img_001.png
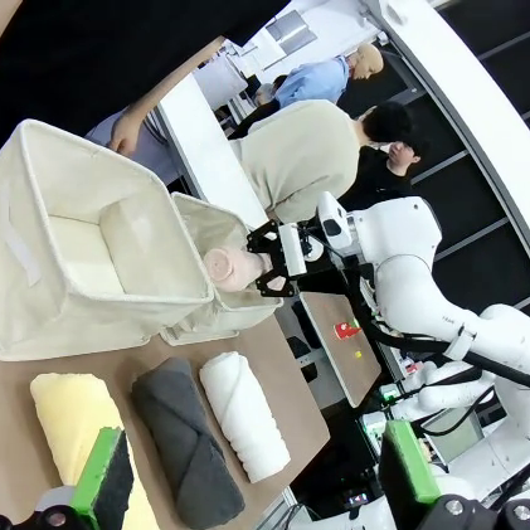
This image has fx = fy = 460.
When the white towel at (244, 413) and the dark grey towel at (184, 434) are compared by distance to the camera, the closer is the dark grey towel.
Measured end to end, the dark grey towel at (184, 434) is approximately 0.206 meters.
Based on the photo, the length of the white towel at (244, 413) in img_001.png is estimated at 0.210 meters.
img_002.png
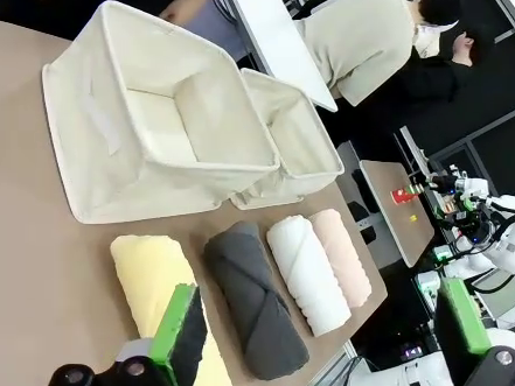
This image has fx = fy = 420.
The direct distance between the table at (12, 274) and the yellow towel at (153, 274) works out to 0.144 meters.
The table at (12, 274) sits 0.307 meters from the camera.
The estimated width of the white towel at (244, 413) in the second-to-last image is 0.085 meters.
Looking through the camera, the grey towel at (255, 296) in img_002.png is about 0.523 meters away.
